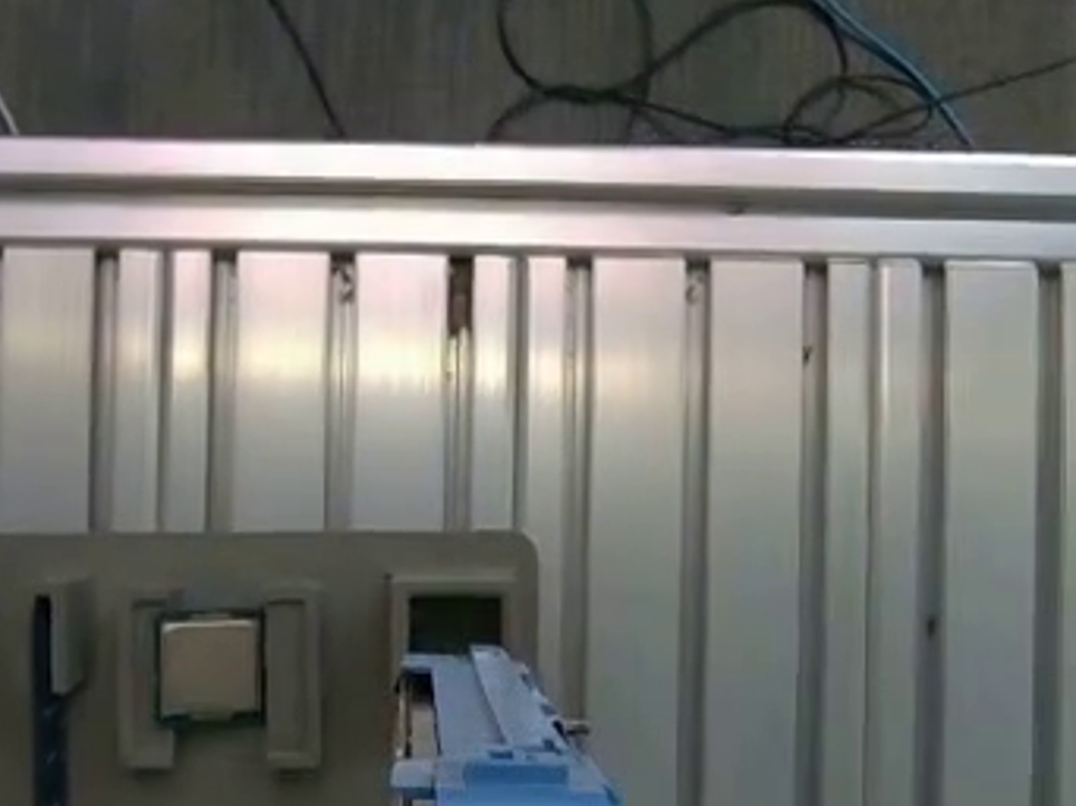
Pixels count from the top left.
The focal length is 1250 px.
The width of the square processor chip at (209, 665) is 3 cm.
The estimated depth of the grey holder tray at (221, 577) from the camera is 41 cm.
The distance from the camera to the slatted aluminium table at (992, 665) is 42 cm.
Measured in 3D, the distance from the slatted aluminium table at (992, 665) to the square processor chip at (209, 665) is 26 cm.
